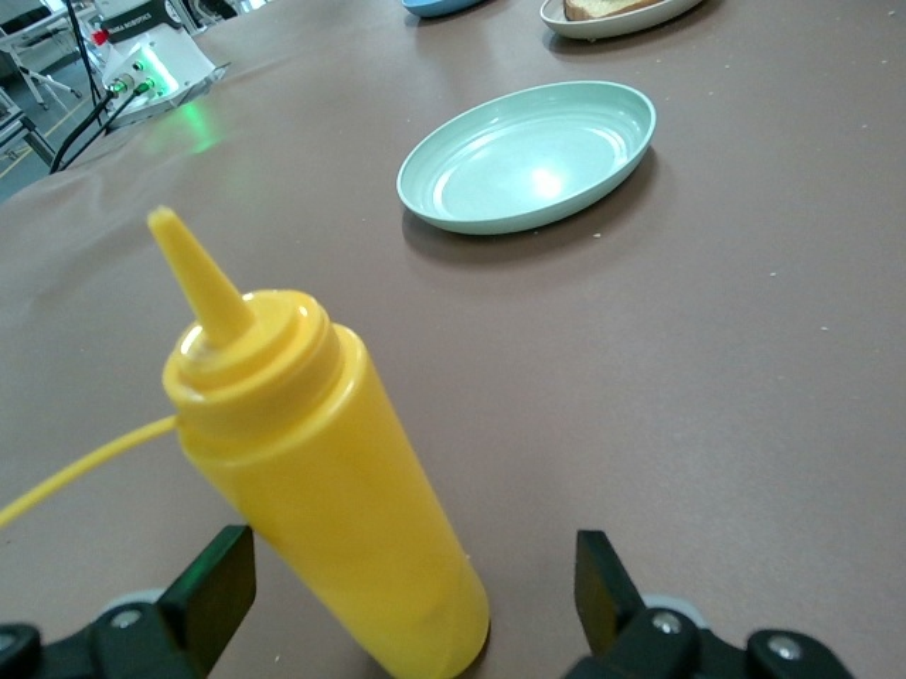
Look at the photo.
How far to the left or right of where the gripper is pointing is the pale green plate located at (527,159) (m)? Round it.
right 0.07
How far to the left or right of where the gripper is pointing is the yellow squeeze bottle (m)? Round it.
left 0.02
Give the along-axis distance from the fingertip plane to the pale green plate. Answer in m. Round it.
0.29
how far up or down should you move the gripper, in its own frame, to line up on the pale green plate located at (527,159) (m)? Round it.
up 0.17
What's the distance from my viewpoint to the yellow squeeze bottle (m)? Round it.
0.10
